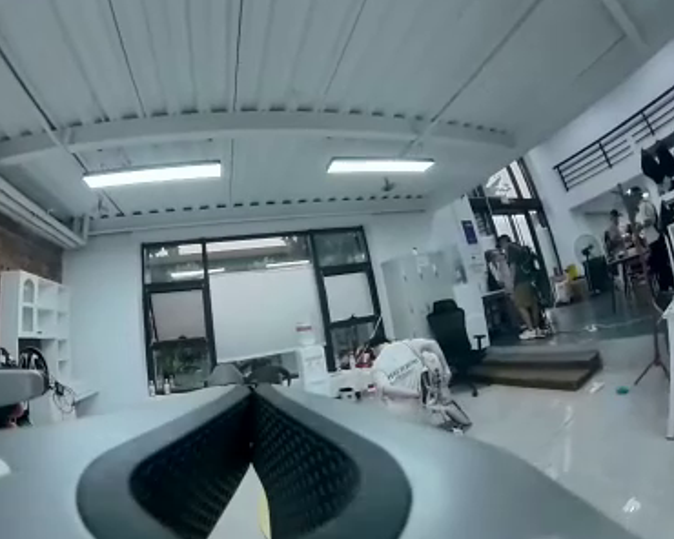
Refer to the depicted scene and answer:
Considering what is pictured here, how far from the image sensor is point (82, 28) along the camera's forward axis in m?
0.69

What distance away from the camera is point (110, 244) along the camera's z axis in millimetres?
2782

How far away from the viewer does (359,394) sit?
11.518 feet

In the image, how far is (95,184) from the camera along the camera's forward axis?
60.32 inches

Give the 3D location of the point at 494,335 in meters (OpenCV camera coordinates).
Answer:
(2.586, 1.076, 4.388)

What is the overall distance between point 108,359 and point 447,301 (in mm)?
4412

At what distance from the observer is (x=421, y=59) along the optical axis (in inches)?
68.78

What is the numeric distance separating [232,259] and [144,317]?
1475mm

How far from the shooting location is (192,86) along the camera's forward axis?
1420 mm

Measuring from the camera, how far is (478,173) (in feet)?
11.80

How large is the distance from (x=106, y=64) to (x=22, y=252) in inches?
91.24

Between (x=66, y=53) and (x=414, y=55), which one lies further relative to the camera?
(x=414, y=55)

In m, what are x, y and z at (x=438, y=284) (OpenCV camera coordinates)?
(1.423, 0.223, 3.929)

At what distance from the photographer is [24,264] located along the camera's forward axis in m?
1.64

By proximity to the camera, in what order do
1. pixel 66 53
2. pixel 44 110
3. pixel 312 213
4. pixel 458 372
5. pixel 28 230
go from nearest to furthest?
pixel 66 53, pixel 44 110, pixel 28 230, pixel 458 372, pixel 312 213

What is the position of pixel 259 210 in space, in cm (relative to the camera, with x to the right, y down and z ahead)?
(-104.6, -82.3, 358.4)

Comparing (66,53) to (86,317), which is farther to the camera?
(86,317)

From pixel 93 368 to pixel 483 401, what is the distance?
178.16 inches

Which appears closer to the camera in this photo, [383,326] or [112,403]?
[112,403]

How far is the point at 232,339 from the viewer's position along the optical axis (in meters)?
3.46

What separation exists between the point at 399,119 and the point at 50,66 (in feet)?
9.18

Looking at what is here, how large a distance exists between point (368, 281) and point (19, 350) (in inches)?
178.87

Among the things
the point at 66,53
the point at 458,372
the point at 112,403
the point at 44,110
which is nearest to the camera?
the point at 66,53
